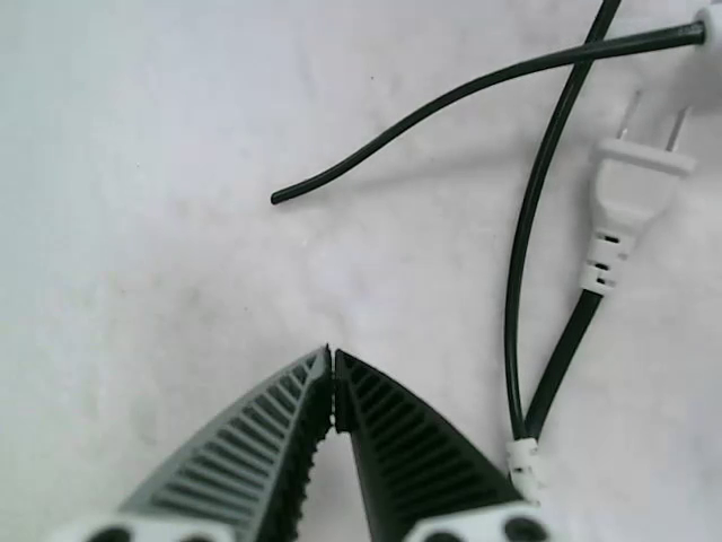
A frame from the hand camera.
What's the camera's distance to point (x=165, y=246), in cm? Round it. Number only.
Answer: 20
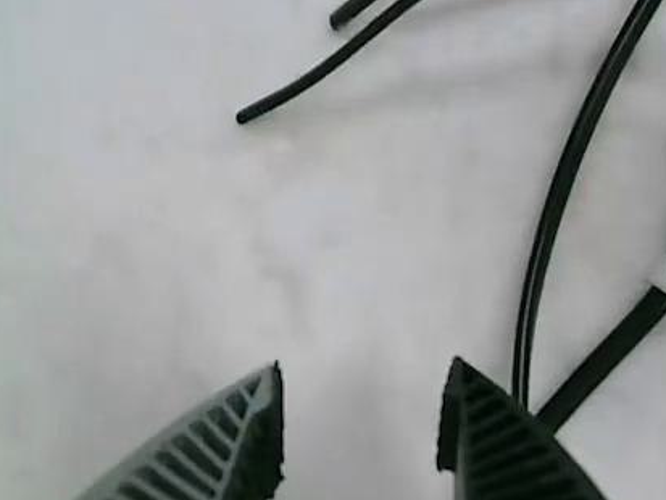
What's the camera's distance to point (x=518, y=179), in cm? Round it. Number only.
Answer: 17
